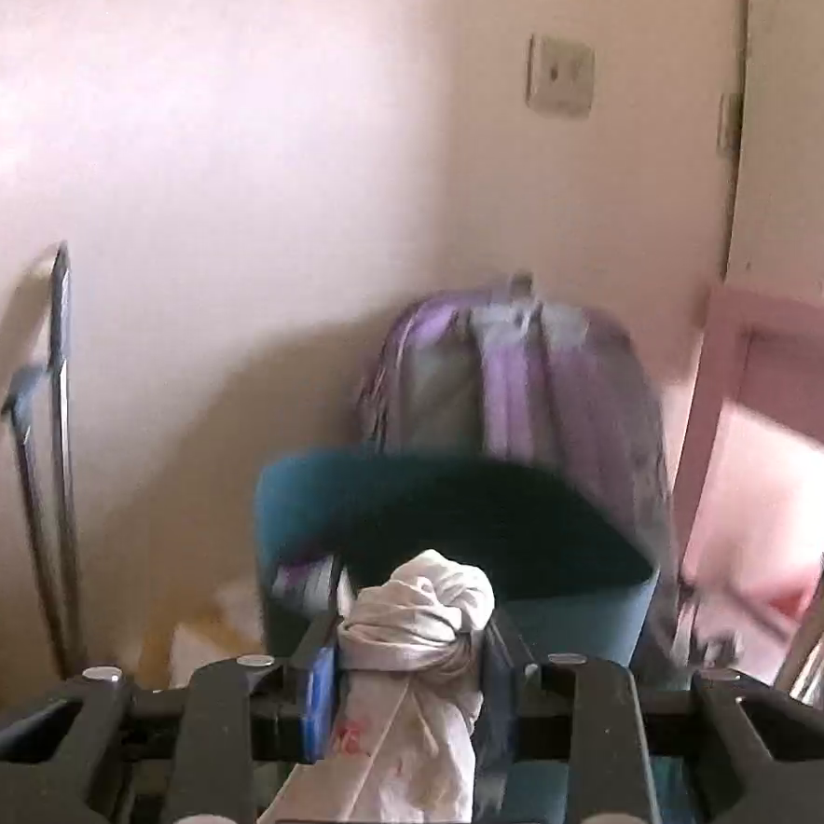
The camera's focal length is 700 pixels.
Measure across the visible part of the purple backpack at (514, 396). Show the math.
True size ≈ 35.7 cm
Edges: (401, 314), (669, 509)
Apparent size = √((669 - 401)² + (509 - 314)²) = 331 px
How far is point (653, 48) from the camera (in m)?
0.717
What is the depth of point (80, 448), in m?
0.677
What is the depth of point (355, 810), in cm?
12.1
